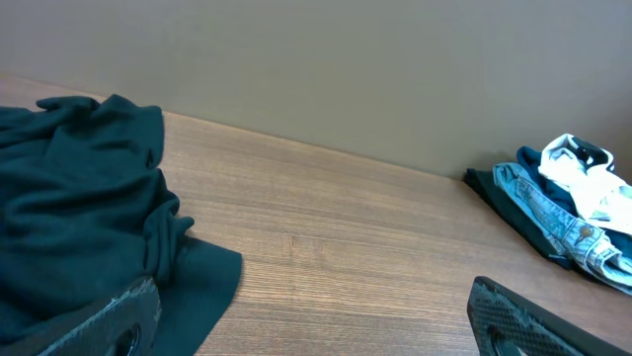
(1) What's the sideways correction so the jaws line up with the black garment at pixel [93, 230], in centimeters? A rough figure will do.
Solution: left 16
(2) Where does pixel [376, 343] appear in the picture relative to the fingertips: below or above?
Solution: below
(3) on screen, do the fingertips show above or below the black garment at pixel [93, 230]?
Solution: below
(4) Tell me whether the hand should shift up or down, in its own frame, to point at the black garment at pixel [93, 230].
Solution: down
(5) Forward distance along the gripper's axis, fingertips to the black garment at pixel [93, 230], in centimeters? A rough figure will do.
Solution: 12
